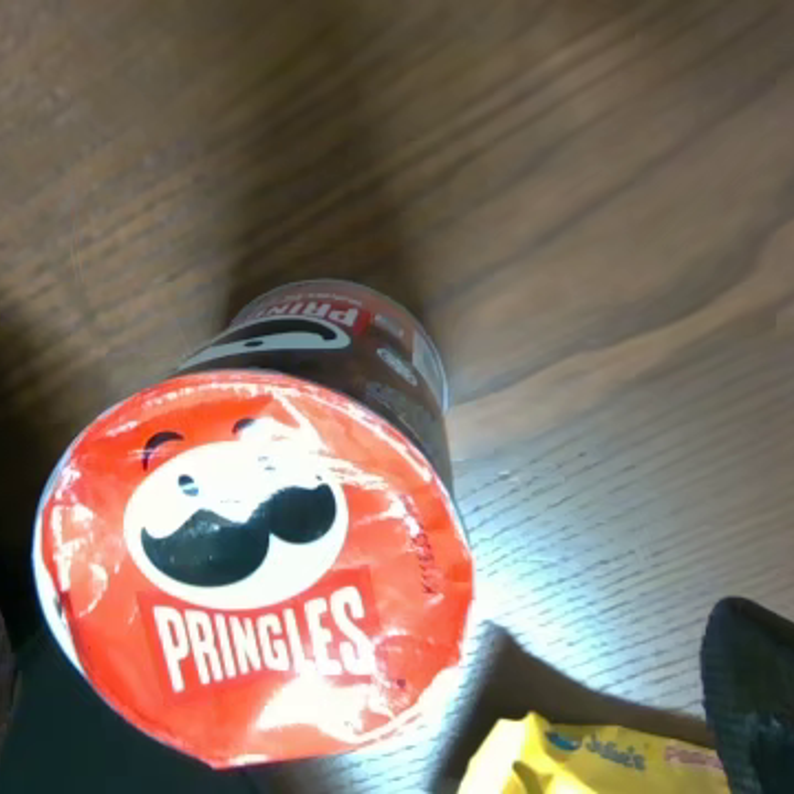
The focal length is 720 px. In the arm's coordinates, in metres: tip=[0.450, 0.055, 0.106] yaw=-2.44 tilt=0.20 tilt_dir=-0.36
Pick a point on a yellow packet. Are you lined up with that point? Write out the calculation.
Yellow packet: at (537, 757)
Where the gripper would land: (355, 598)
Gap right in the picture ≈ 0.046 m
Gap up in the picture ≈ -0.099 m
Picture right, in the arm's axes = (cos(yaw), sin(yaw)) = (cos(-2.44), sin(-2.44)) = (-0.764, -0.645)
Picture up, in the arm's axes = (-sin(yaw), cos(yaw)) = (0.645, -0.764)
Move = gap right × picture right + gap up × picture up = 0.046 × (-0.764, -0.645) + (-0.099) × (0.645, -0.764) = (-0.099, 0.046) m
Target = tip + move = (0.450, 0.055) + (-0.099, 0.046) = (0.351, 0.101) m
Distance to move = √((-0.099)² + 0.046²) = 0.109 m
Lined up (within 0.02 m)? 0.109 ≥ 0.02, so no
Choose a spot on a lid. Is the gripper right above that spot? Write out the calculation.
Lid: at (252, 554)
Where the gripper would land: (355, 598)
Gap right in the picture ≈ -0.016 m
Gap up in the picture ≈ 0.006 m
Picture right, in the arm's axes = (cos(yaw), sin(yaw)) = (cos(-2.44), sin(-2.44)) = (-0.764, -0.645)
Picture up, in the arm's axes = (-sin(yaw), cos(yaw)) = (0.645, -0.764)
Move = gap right × picture right + gap up × picture up = -0.016 × (-0.764, -0.645) + 0.006 × (0.645, -0.764) = (0.016, 0.006) m
Target = tip + move = (0.450, 0.055) + (0.016, 0.006) = (0.466, 0.061) m
Distance to move = √(0.016² + 0.006²) = 0.017 m
Lined up (within 0.02 m)? 0.017 < 0.02, so yes
